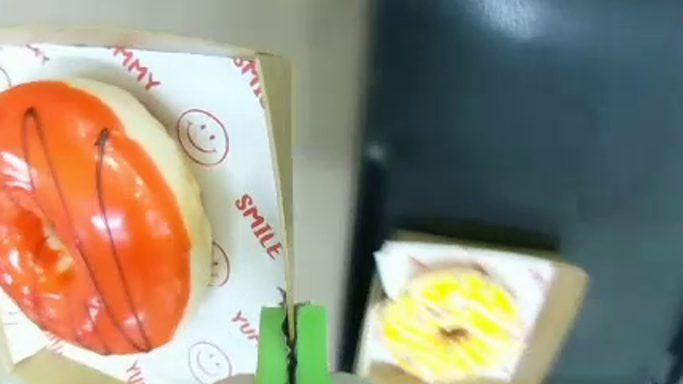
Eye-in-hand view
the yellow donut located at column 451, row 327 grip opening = 0.092 metres
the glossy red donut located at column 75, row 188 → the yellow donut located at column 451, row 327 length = 0.289 metres
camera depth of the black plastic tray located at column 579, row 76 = 0.307 metres
